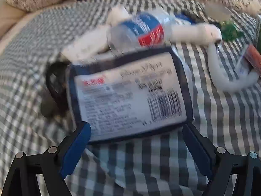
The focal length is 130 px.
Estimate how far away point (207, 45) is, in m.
0.199
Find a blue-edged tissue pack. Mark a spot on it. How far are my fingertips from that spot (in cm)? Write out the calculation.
Where the fingertips would meet: at (136, 122), depth ≈ 13.1 cm
Blue-edged tissue pack: at (128, 91), depth ≈ 11.8 cm
Forward = object depth − fingertip depth = 11.8 − 13.1 = -1.3 cm
Right of the fingertips ≈ -0.7 cm
Down from the fingertips ≈ -3.1 cm
Distance = √(forward² + right² + down²) = √((-1.3)² + (-0.7)² + (-3.1)²) = 3.4 cm
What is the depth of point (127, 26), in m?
0.147
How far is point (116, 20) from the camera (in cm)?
22.1
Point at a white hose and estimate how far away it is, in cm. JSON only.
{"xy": [223, 82], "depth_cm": 15.5}
